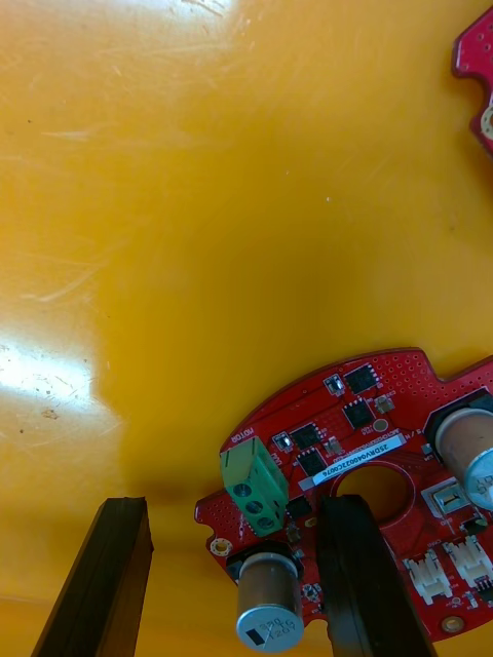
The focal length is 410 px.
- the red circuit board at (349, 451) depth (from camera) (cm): 9.8
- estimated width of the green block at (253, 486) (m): 0.013
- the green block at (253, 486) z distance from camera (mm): 91
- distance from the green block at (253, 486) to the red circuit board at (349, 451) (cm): 2.5
